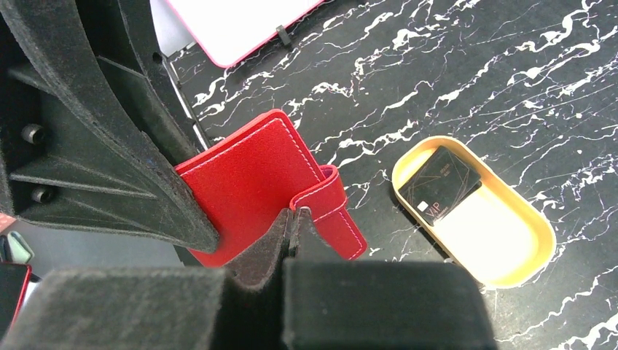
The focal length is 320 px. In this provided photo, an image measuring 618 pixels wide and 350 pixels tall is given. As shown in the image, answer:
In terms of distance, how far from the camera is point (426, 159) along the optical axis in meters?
0.422

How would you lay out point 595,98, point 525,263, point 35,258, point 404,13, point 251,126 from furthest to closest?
point 35,258, point 404,13, point 595,98, point 525,263, point 251,126

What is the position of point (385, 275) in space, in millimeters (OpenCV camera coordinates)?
(8, 10, 33)

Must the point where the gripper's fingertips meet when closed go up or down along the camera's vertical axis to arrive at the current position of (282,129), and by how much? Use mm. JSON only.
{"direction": "up", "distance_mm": 38}

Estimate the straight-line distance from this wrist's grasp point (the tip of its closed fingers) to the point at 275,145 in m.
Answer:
0.036

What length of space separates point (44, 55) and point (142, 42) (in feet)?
0.139

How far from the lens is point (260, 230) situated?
0.150 metres

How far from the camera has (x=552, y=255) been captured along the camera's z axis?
1.087 ft

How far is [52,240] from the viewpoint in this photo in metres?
0.581

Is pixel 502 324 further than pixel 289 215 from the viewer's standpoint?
Yes

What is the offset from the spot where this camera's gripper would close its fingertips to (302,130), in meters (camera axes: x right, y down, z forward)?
(-0.003, -0.093, 0.349)

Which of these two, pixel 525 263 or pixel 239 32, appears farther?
pixel 239 32

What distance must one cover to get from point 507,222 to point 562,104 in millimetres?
175

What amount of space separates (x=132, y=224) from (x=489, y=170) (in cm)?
37.3

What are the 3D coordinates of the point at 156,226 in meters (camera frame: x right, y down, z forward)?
(-0.068, 0.021, 0.139)

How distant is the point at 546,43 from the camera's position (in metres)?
0.433

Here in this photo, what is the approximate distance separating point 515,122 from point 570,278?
20.0 centimetres

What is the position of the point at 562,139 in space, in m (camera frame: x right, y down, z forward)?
(0.321, -0.049, 0.396)

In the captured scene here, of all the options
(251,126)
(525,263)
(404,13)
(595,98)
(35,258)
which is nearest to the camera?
(251,126)

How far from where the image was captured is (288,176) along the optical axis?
140 millimetres

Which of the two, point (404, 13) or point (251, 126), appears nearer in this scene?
point (251, 126)

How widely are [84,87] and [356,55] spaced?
0.467m

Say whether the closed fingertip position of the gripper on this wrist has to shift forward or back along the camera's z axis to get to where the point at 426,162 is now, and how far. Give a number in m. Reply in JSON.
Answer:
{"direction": "forward", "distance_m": 0.259}

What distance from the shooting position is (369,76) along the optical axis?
1.612 ft

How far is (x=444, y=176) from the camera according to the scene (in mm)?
395

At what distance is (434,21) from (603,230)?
359 millimetres

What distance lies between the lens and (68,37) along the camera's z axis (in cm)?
9.3
